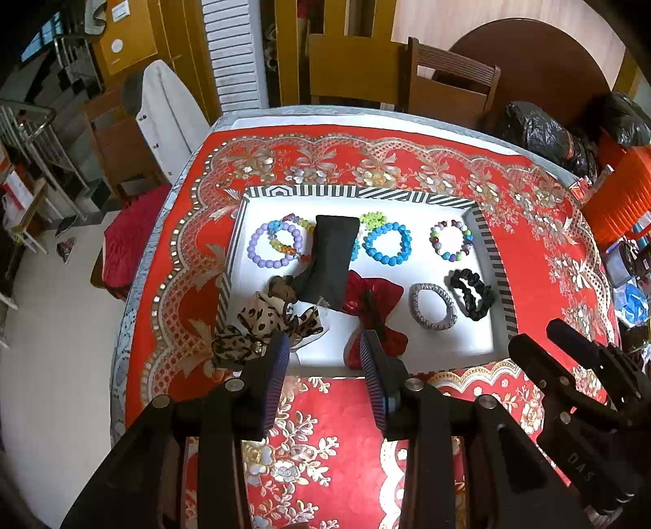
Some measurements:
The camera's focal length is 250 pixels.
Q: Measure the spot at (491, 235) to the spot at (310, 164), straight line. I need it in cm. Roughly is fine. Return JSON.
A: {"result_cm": 30}
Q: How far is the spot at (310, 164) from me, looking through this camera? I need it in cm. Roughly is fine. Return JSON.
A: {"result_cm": 38}
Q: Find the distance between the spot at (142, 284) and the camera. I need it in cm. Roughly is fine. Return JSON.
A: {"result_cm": 28}
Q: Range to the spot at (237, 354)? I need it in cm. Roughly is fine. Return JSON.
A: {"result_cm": 21}
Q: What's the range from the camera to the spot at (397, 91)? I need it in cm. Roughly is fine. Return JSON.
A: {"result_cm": 74}
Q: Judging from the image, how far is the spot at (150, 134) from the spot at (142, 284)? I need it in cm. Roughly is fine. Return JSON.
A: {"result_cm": 68}
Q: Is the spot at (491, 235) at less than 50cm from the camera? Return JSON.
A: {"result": true}
